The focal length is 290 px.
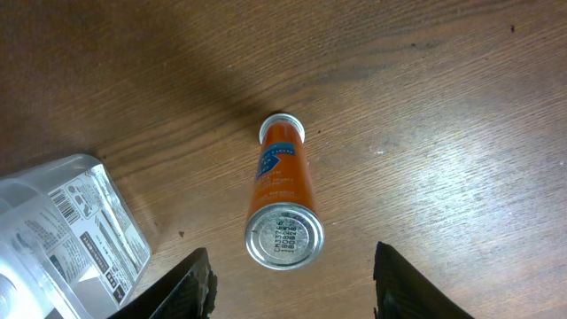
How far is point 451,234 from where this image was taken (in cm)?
25.6

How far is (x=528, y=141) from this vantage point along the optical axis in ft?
0.74

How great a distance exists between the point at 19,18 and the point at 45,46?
0.02m

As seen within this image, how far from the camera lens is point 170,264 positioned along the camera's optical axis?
0.27m

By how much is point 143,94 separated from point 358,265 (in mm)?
235

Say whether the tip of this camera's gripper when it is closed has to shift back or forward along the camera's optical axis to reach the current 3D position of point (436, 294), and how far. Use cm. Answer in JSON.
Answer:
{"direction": "back", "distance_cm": 3.2}

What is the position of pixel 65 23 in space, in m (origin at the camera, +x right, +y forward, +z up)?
(-0.151, 0.199, 0.094)

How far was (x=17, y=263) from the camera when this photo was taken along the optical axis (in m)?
0.15

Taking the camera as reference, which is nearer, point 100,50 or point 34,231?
point 34,231

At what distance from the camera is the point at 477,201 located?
24.5cm

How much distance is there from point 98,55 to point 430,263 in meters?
0.33

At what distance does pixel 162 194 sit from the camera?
0.24m

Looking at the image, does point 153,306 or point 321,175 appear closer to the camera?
point 153,306

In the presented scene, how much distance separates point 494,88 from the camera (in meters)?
0.21

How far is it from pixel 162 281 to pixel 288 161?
7.3 centimetres

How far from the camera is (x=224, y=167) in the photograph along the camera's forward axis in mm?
234

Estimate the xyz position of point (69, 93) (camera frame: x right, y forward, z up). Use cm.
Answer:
(-15.9, 21.4, 4.9)

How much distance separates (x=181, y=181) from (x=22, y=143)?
12.8 centimetres

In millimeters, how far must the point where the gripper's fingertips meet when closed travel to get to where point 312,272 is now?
191

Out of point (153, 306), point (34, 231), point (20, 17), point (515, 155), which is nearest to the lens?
point (153, 306)

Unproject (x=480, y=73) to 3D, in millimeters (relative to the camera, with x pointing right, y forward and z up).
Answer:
(147, 210, 63)

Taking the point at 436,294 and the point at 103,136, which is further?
the point at 103,136

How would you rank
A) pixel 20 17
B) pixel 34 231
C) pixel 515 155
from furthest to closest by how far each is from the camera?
pixel 515 155
pixel 20 17
pixel 34 231

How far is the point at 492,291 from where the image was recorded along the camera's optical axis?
0.912 feet

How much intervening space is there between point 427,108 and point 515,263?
0.592 ft

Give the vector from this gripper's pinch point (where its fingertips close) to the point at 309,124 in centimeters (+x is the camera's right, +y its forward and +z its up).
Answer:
(2.2, 12.7, 6.1)

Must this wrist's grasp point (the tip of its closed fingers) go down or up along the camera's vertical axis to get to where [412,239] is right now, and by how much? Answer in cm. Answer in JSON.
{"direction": "down", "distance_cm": 3.8}
